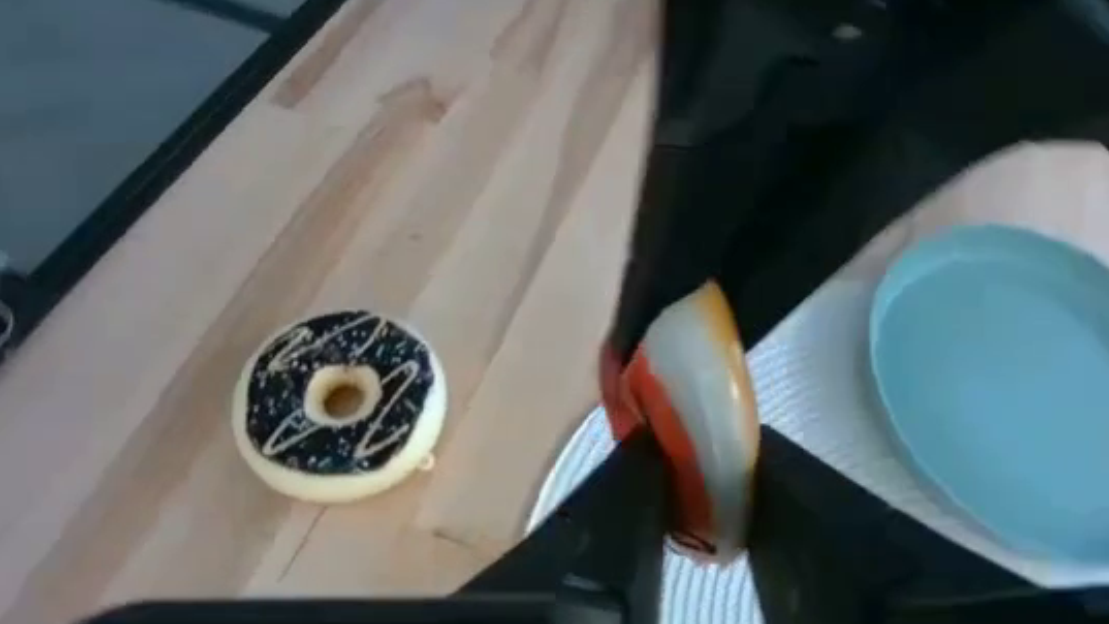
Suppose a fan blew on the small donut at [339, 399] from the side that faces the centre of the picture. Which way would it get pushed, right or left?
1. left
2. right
1

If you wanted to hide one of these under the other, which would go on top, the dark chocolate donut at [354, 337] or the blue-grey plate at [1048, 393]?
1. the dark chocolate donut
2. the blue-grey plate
2

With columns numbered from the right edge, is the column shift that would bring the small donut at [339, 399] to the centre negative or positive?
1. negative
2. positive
1

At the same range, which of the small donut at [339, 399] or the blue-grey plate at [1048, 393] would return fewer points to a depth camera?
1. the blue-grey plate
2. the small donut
2

